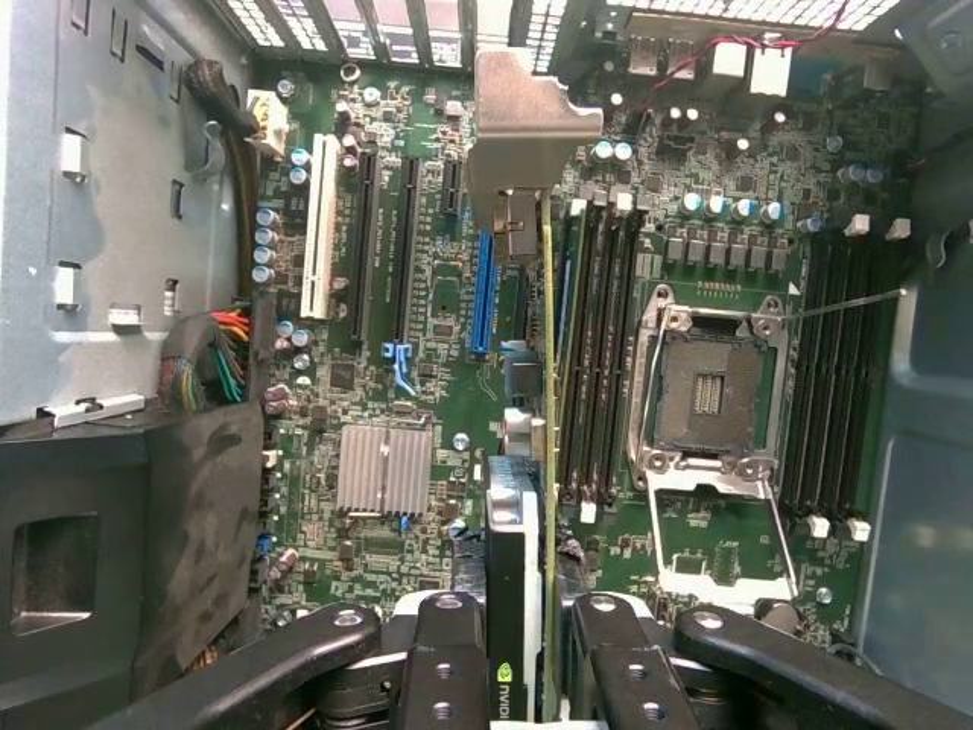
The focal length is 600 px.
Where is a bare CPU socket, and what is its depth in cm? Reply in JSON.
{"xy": [713, 397], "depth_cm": 30.0}
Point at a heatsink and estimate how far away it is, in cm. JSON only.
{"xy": [383, 464], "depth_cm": 29.7}
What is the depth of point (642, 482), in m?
0.301
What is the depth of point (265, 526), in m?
0.296
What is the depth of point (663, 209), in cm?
29.4
